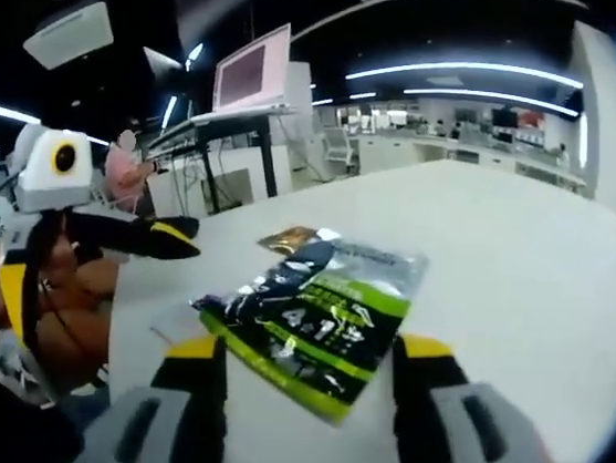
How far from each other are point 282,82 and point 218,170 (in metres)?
1.444

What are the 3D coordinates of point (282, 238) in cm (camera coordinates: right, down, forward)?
(-3.0, 0.8, 27.0)

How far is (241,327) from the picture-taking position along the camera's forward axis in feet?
0.474

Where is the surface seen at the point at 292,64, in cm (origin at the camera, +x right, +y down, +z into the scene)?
(-31.8, -347.4, 393.0)

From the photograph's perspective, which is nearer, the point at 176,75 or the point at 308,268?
the point at 308,268

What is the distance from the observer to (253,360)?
118 millimetres

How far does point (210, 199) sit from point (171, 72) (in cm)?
100.6

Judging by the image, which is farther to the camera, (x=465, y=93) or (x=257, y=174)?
(x=465, y=93)

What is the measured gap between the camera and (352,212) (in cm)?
33.1

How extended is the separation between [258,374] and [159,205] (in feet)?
5.751

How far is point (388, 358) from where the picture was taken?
113 mm

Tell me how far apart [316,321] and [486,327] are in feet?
0.396

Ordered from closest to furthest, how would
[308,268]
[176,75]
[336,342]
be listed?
1. [336,342]
2. [308,268]
3. [176,75]

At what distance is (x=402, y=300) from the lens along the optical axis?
15.6 cm

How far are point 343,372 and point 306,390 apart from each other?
22mm

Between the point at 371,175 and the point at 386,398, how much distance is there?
538 millimetres

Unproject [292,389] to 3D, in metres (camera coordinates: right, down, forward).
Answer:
(-0.008, 0.081, 0.100)

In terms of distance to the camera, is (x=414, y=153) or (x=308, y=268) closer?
(x=308, y=268)

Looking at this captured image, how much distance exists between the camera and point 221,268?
219 mm

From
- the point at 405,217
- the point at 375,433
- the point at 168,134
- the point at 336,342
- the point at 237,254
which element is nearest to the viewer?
the point at 375,433

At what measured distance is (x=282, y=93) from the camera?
48.9 centimetres

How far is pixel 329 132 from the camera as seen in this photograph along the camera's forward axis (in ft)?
11.239

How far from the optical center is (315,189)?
462 millimetres
